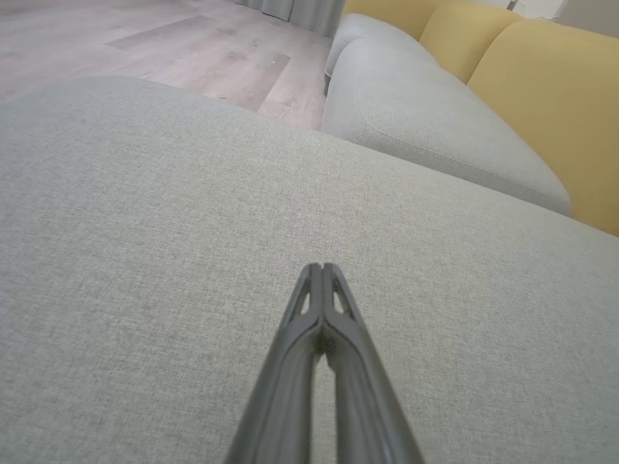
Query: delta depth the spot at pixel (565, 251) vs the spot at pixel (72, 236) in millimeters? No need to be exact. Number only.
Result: 159
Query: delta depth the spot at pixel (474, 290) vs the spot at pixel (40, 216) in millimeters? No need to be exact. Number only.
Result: 52
